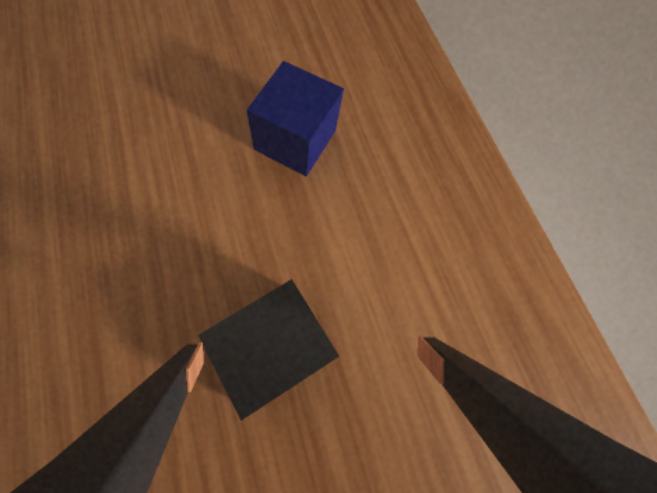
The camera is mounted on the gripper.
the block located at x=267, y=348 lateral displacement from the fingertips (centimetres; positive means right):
-1.7
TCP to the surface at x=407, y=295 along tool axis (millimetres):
53
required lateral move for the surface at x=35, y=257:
left
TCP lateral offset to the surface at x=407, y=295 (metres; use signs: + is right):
0.056
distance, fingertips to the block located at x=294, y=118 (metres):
0.114
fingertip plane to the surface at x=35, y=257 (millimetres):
69
